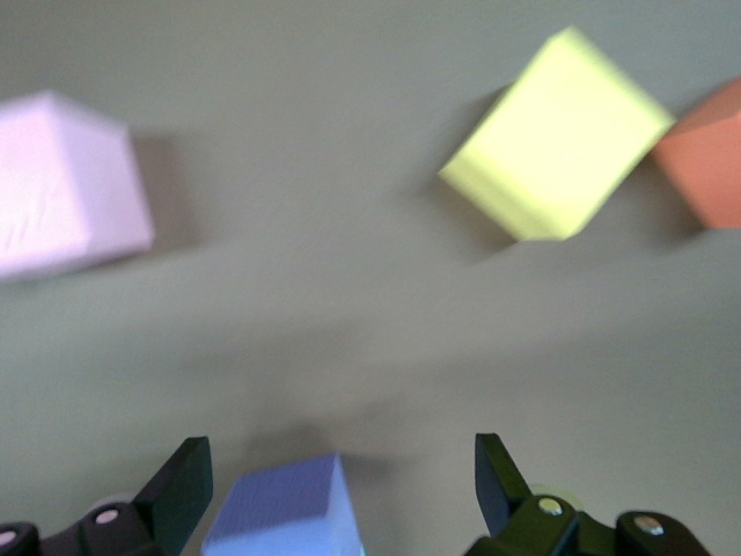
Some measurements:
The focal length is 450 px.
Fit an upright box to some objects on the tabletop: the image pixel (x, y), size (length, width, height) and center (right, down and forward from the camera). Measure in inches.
1. yellow cube: [559, 140], [4.4, 2.7, 2.4], [3.8, -2.9, 8.4] in

